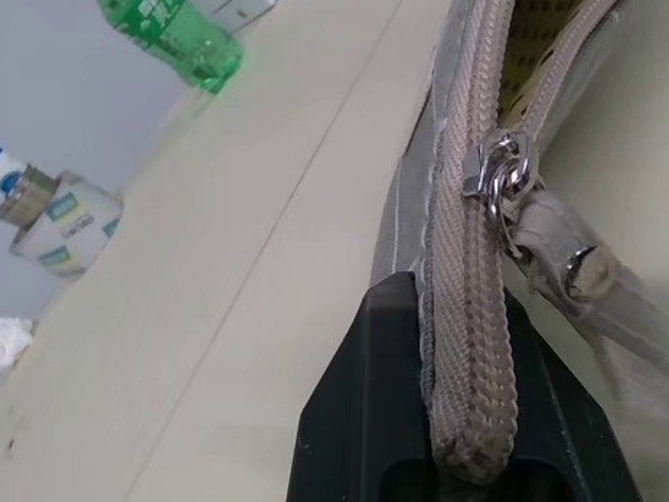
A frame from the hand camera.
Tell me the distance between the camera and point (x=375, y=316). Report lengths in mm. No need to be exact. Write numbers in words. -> Seventy-three millimetres
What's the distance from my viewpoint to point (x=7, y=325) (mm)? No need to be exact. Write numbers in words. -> Five hundred fifty-three millimetres
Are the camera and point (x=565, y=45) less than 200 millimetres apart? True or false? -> True
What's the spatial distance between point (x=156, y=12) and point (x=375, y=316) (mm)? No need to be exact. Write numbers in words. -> Four hundred eighty-two millimetres
